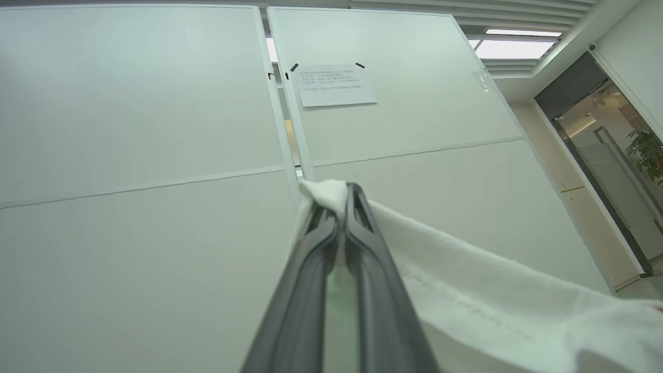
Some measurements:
between the point at (126, 117) and the point at (100, 247) which is further from camera
Answer: the point at (126, 117)
between the point at (136, 293) and the point at (457, 173) which is further from camera
Answer: the point at (457, 173)
between the point at (380, 80) and the point at (181, 71) which is further from camera
Answer: the point at (380, 80)
Give me the direct distance from the point at (181, 71) to the point at (457, 173).
Answer: 41.7 inches
